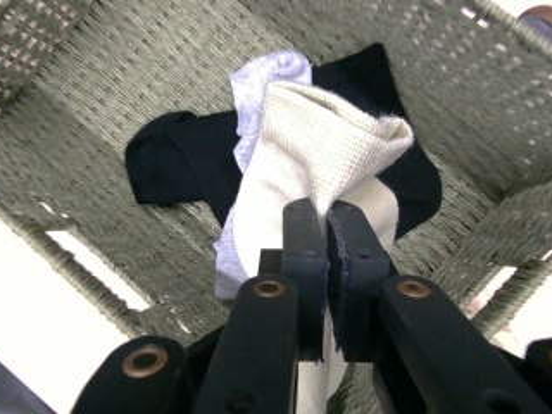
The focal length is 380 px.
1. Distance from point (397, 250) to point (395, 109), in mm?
About 114mm apart.
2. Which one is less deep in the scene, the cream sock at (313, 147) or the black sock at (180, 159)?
That would be the cream sock.
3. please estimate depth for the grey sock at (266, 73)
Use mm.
Looks like 286mm.
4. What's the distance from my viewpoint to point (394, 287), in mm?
Its depth is about 74mm.
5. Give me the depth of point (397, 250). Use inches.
Somewhere near 11.9in.
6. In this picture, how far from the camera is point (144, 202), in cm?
Approximately 30.4cm.
